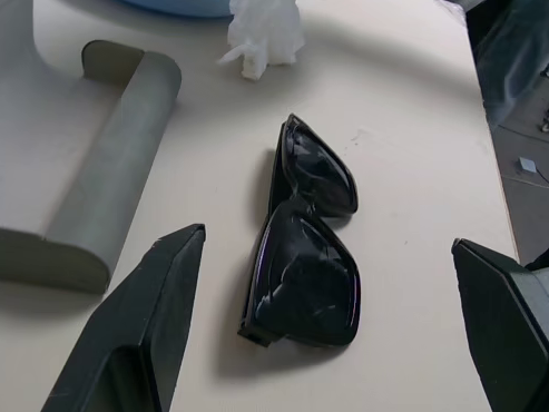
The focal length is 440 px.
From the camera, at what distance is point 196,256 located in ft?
0.388

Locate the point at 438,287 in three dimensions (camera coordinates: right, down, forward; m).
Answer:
(0.084, 0.042, 0.220)

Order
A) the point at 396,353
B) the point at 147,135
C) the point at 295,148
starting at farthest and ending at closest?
1. the point at 295,148
2. the point at 147,135
3. the point at 396,353

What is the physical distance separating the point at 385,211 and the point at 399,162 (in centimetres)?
6.0

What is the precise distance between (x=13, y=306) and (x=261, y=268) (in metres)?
0.090

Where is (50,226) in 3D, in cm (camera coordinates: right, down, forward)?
(-7.7, 0.7, 15.3)

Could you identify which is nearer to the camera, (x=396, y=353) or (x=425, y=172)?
(x=396, y=353)

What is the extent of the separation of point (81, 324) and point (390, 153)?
0.226 metres

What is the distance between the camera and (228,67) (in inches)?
13.17

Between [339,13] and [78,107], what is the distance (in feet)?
1.140

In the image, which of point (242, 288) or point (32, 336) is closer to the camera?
point (32, 336)

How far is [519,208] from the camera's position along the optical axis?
6.212 feet

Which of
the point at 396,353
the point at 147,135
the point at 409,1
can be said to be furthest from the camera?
the point at 409,1

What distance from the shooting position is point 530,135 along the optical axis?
2493 mm

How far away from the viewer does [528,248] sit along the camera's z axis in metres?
1.703

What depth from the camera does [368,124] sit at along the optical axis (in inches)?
12.94

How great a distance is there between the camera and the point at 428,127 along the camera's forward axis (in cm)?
35.0

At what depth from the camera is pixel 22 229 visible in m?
0.146

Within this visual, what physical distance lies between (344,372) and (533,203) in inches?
84.17

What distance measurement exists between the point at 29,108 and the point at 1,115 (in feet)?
0.052

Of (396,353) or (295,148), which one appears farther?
(295,148)

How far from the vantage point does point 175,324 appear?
0.319ft

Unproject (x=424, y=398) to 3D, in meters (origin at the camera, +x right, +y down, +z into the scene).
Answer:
(0.061, 0.078, 0.171)
